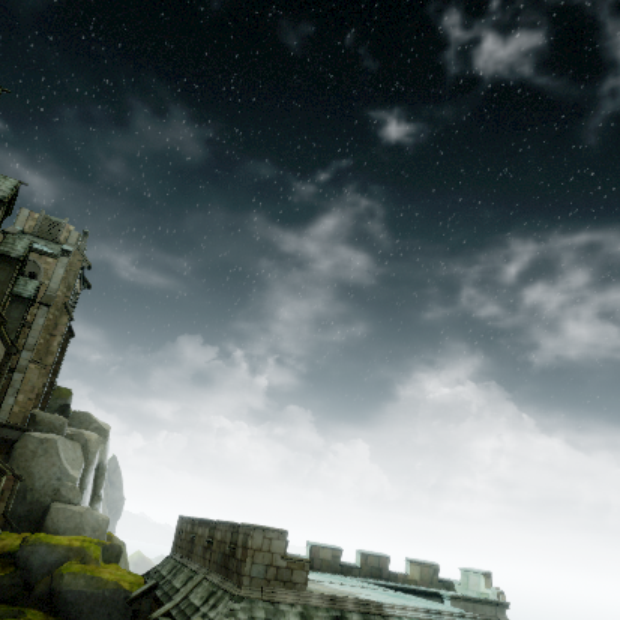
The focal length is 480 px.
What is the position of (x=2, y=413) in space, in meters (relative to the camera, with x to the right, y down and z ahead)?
(-21.18, 7.16, 31.27)

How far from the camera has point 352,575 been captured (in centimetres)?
3003

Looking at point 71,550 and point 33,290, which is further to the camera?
point 33,290

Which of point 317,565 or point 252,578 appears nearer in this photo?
point 252,578

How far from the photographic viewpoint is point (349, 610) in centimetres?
1538

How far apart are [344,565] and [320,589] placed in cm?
1421

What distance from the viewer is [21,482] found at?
1163 inches

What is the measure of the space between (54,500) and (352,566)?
19.8 m

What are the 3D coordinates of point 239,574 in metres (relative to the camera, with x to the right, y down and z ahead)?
(-2.37, 8.69, 15.12)

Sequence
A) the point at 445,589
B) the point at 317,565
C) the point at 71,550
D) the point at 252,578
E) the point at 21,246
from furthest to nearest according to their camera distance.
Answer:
the point at 445,589 > the point at 317,565 > the point at 21,246 > the point at 71,550 > the point at 252,578

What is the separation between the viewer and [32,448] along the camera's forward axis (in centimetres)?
3048

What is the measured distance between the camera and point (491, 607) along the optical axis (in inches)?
1113

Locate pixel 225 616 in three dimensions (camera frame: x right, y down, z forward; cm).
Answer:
(-252, 903, 1346)

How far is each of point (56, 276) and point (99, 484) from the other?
56.4 feet

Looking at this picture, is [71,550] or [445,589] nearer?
[71,550]

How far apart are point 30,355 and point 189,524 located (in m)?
18.5

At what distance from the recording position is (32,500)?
2937cm

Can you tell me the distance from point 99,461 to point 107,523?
29.5 feet

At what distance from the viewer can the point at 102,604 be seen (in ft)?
72.8

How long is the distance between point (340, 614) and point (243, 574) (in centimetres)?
342

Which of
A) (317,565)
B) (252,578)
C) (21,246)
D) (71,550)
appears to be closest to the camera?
(252,578)

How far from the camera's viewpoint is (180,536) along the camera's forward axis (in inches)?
999

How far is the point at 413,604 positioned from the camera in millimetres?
17537
